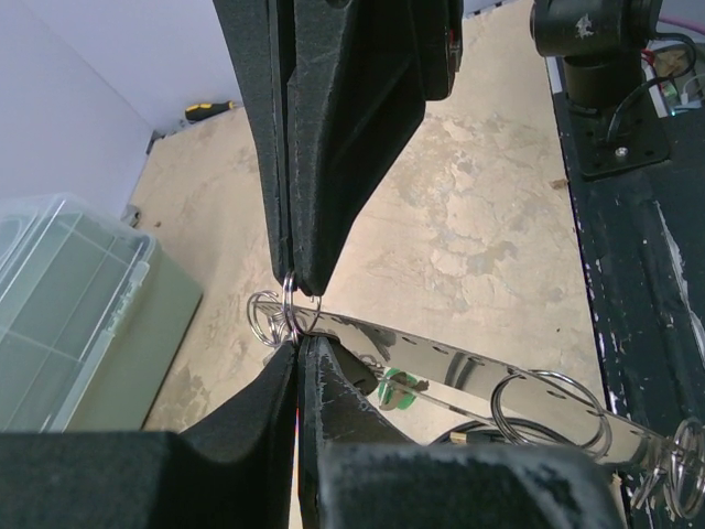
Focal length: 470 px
How much distance separates the camera from the spot at pixel (50, 249)? Report lengths in millimeters.
Maybe 440 mm.
How much distance separates the camera from the spot at pixel (228, 302)? Report lengths in millimeters.
Maybe 582 mm.
How much distance separates the camera from the spot at pixel (160, 198)? Report lengths in millimeters.
Maybe 795 mm.
How much distance separates the camera from the spot at pixel (205, 435)? Report lengths in millimeters.
Maybe 78 mm.
How much distance separates the camera from the spot at pixel (304, 375)? Report lengths in millimeters.
Maybe 124 mm.
